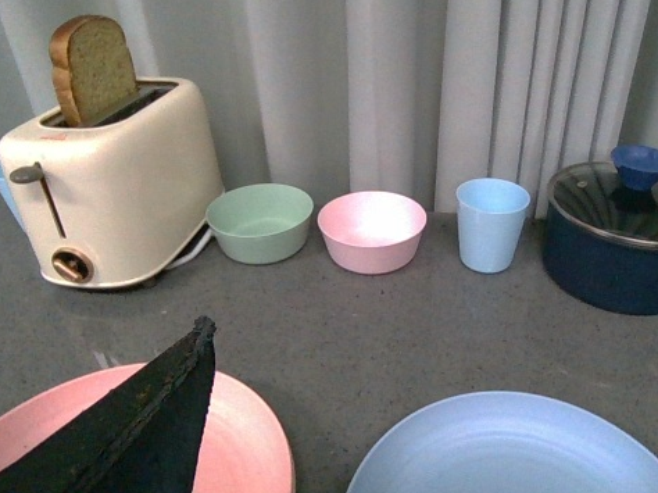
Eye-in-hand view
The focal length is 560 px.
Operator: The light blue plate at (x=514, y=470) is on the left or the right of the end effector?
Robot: right
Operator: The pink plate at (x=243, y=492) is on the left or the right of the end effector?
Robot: left
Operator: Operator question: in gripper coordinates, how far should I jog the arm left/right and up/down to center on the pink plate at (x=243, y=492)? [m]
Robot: left by 0.105 m, down by 0.258 m
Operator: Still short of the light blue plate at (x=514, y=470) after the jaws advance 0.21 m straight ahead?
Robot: nope
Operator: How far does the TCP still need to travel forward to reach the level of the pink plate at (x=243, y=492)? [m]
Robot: 0.142 m
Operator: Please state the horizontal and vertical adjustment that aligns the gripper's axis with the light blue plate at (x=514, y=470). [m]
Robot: right by 0.075 m, down by 0.268 m
